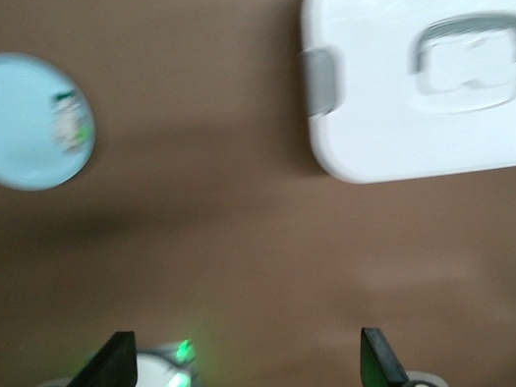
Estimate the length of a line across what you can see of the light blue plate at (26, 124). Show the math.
Physical size ≈ 19.3 cm
Opposite edges: (25, 55), (25, 189)
Size in the image = 189 − 55 = 134 px
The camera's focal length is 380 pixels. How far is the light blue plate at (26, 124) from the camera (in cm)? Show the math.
Distance = focal length × physical size ÷ size in the image = 380 × 19.3 ÷ 134 = 54.7 cm
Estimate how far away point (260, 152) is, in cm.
57.6
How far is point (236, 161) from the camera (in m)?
0.580
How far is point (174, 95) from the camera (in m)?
0.539
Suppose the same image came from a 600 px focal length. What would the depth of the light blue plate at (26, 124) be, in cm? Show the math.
Distance = focal length × physical size ÷ size in the image = 600 × 19.3 ÷ 134 = 86.4 cm
